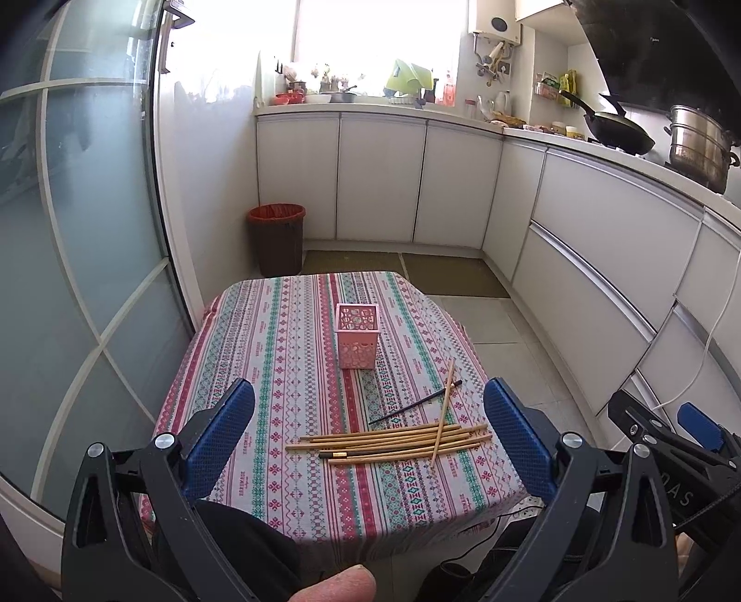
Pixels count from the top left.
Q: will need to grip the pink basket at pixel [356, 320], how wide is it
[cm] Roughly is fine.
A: About 7 centimetres.
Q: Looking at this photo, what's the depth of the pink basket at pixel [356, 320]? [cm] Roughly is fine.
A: About 54 centimetres.
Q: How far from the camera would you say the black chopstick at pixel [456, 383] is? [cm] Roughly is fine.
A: About 50 centimetres.
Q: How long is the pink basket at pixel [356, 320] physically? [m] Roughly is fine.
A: About 0.12 metres.
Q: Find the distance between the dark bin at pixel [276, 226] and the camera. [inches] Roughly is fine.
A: About 43 inches.
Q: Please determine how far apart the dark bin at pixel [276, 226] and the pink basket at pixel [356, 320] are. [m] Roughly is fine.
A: About 0.75 metres.
